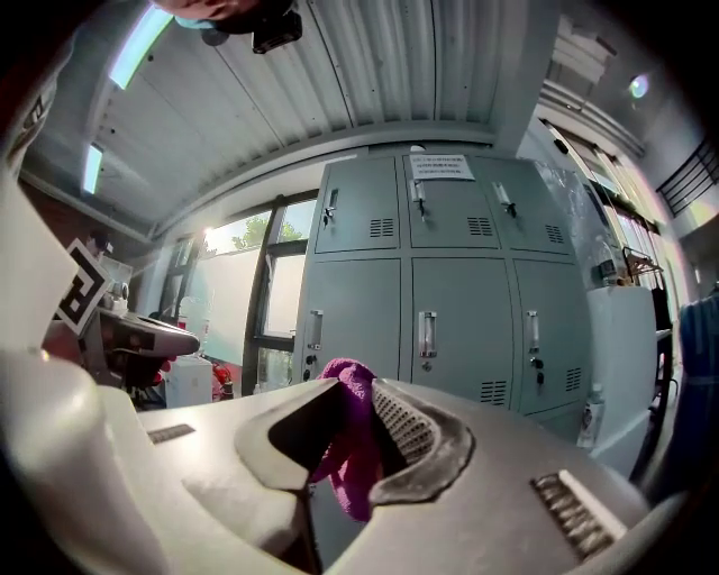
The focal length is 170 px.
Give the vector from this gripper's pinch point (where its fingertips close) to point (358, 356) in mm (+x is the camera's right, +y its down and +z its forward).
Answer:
(7, 106, 297)

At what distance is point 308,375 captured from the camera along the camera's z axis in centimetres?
38.5

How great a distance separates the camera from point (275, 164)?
4.406 feet

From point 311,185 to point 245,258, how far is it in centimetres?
105.4

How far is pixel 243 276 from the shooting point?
1569mm

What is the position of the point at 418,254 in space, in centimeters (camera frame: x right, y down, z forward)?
(15.8, -10.0, 43.1)

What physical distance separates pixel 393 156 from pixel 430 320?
61.6cm

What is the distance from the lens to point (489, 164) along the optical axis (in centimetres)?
44.9

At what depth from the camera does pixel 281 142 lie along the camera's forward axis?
4.121 ft

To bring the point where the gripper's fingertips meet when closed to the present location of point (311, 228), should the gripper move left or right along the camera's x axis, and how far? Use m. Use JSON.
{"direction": "left", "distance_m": 0.152}

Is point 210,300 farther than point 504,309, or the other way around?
point 210,300

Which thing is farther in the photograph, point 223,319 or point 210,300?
point 210,300

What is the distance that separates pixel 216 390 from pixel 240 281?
3.585ft

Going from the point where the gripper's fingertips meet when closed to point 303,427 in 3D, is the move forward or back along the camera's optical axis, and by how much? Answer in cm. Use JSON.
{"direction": "back", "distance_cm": 4.3}

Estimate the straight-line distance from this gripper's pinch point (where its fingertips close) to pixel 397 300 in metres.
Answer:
0.327

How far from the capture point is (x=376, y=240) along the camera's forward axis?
18.47 inches

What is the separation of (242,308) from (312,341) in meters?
1.449

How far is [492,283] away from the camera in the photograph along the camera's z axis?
36.7cm

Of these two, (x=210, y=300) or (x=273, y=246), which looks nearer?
(x=273, y=246)

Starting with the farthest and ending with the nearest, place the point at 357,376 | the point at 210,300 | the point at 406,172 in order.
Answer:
1. the point at 210,300
2. the point at 406,172
3. the point at 357,376

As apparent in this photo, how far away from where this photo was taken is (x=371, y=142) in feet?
3.807

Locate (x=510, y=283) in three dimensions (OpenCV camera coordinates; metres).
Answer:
(0.393, -0.022, 0.354)

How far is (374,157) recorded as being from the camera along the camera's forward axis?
566 mm

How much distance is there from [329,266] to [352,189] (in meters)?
0.301

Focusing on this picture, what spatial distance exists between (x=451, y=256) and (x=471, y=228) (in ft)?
0.379

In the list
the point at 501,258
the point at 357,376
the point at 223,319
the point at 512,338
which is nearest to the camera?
the point at 357,376

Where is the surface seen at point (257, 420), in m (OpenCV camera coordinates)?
(-0.037, 0.047, 0.048)
